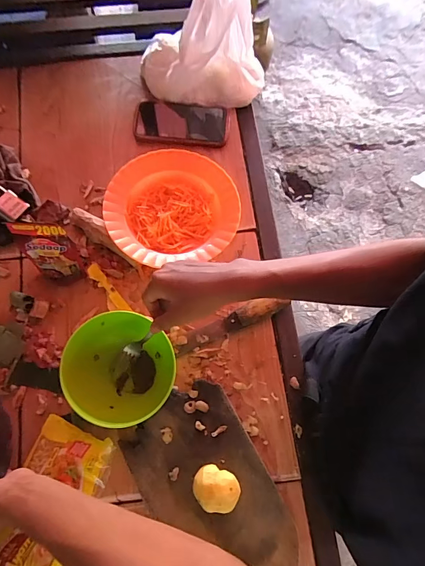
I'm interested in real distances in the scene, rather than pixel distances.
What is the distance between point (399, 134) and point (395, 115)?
0.400 ft

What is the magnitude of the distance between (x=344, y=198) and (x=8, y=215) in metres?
1.536

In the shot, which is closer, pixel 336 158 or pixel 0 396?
pixel 0 396

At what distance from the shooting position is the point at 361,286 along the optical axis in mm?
409

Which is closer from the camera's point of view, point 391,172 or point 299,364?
point 299,364

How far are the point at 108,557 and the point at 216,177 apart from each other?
1.834 feet

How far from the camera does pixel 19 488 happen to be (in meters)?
0.357

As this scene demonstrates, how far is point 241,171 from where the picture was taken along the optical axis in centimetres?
67.3

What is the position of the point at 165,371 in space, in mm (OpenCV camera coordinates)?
(-69, 132, 511)

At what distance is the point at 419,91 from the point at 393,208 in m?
0.779

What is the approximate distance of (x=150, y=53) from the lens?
2.335ft

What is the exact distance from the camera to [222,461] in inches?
18.84

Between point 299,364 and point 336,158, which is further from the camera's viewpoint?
point 336,158

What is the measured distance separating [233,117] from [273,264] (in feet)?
1.385

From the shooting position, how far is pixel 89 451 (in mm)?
450

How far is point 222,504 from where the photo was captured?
16.79 inches

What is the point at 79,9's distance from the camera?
2.309ft

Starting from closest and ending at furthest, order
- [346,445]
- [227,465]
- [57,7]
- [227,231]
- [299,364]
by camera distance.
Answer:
[346,445], [227,465], [299,364], [227,231], [57,7]

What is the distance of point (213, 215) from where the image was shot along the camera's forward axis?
624 millimetres

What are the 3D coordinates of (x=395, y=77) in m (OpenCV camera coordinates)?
(0.978, -1.069, 2.128)

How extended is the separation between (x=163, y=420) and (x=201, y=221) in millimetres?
327

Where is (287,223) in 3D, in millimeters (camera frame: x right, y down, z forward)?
(334, -248, 1683)

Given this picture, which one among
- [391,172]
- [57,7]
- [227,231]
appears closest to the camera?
[227,231]
